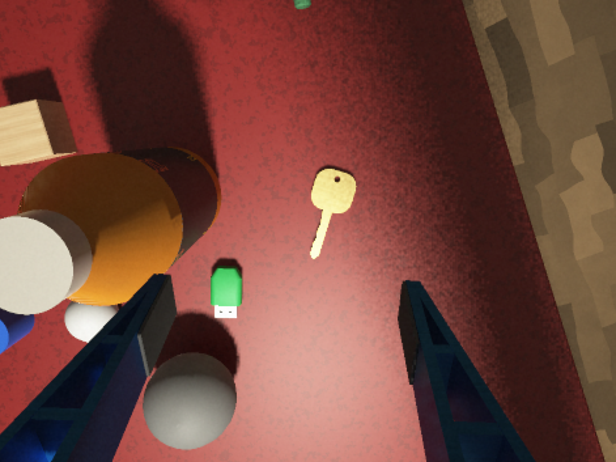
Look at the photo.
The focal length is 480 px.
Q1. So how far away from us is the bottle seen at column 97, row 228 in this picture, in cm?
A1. Roughly 16 centimetres

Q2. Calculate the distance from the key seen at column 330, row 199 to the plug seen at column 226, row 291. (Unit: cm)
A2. Roughly 9 centimetres

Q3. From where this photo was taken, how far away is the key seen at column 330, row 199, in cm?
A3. Roughly 30 centimetres

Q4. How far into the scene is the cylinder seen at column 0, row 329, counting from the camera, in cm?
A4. Roughly 29 centimetres

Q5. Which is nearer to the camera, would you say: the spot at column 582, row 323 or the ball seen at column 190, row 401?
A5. The ball seen at column 190, row 401

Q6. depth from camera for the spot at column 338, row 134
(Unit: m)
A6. Roughly 0.30 metres

